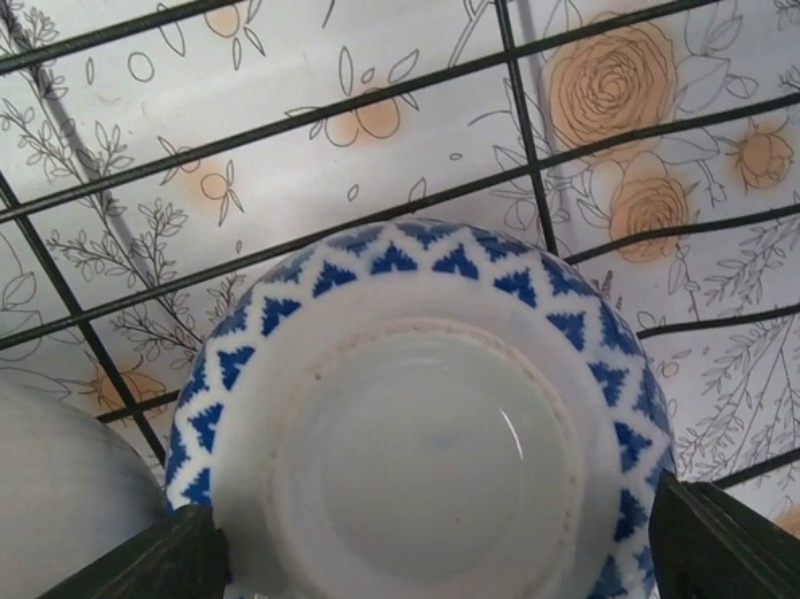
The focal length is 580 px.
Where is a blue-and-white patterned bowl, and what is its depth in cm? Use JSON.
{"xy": [422, 429], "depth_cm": 9.2}
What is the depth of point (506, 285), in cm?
10.2
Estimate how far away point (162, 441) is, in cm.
17.6
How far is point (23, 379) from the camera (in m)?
0.162
